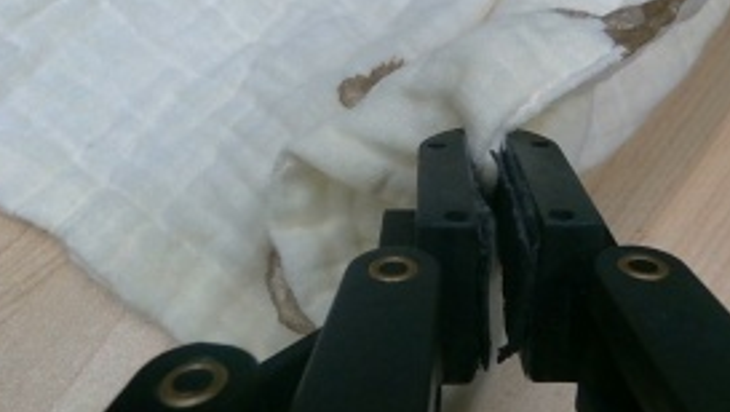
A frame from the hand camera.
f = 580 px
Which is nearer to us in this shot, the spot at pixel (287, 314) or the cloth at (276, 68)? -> the spot at pixel (287, 314)
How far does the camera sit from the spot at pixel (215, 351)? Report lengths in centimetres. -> 6.7 cm
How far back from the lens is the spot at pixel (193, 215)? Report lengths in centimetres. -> 14.5 cm
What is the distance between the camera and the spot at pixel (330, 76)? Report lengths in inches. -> 6.3 in
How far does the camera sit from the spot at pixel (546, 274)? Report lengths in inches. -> 3.1 in
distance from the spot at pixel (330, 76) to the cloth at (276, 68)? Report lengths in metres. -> 0.015 m
